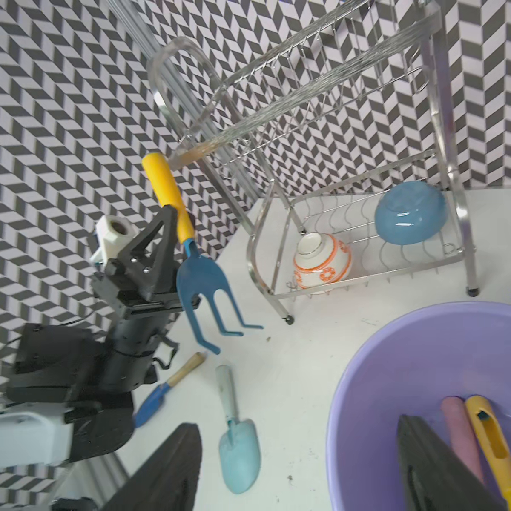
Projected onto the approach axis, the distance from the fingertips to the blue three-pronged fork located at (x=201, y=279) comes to 19.9 cm.
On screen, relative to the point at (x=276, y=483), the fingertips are higher.
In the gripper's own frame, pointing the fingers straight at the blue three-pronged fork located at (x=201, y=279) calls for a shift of 8.6 cm to the left and 5.6 cm down.
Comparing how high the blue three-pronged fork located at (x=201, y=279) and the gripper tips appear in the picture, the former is higher.
